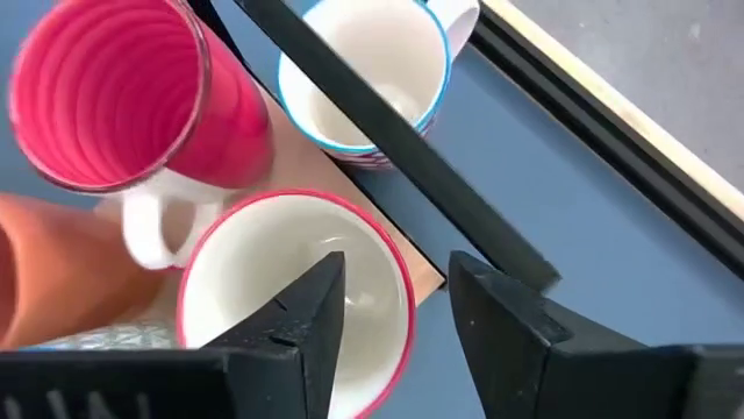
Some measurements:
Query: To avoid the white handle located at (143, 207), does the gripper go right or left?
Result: right
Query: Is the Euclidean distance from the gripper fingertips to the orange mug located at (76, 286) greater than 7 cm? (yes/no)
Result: yes
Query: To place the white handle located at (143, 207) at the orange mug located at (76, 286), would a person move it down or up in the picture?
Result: down
